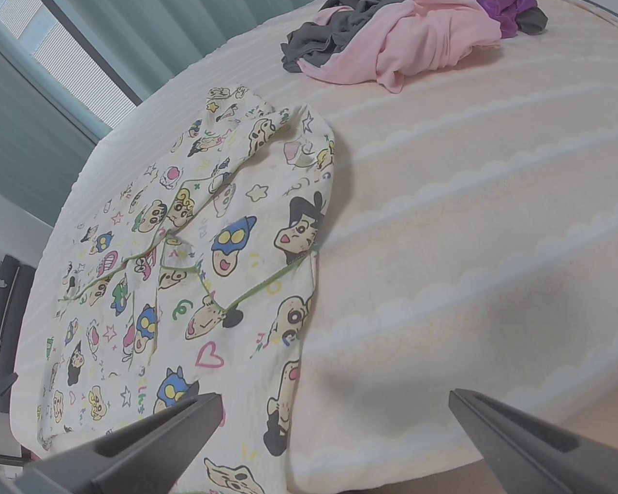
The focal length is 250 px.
Depth-wise, which is further back, pixel column 400, row 264 or pixel column 268, row 53? -> pixel column 268, row 53
From the camera, how far is pixel column 395, row 358 in inches? Round it. Leave out the unit. -> 5
distance from camera to pixel column 288, row 365 in inches? Round it. Leave out the unit. -> 6
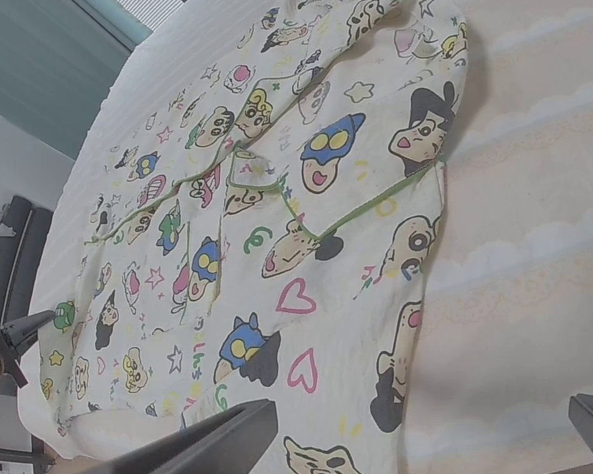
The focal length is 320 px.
Depth-wise, which is further back, pixel column 563, row 171 or pixel column 145, row 203? -> pixel column 145, row 203
From the camera, how far is pixel column 479, row 188 in inches? Round it. Leave out the unit. -> 6
distance from camera to pixel column 494, row 237 in inches? Round it. Leave out the unit. -> 5
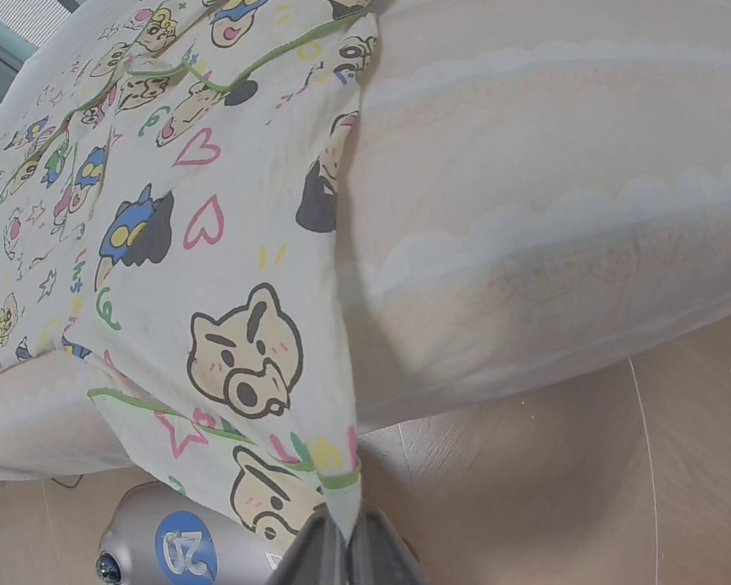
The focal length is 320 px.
Depth-wise, which is further back, pixel column 248, row 480 or pixel column 526, row 78? -> pixel column 526, row 78
From the camera, how far is pixel column 490, row 503 in inches? Round it. Leave out the unit. -> 17
distance from camera to pixel column 605, row 313 in inches? Round it. Leave out the unit. -> 4
